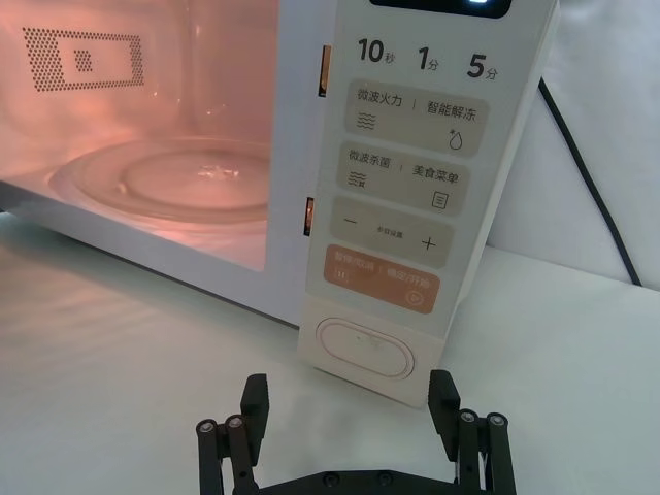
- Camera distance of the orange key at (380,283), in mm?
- 205mm.
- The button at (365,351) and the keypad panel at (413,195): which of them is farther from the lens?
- The button.
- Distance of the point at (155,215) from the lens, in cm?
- 33.2cm.
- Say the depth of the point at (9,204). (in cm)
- 37.8cm.
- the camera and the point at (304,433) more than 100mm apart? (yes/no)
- Yes.
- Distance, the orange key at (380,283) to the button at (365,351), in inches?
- 1.8in.
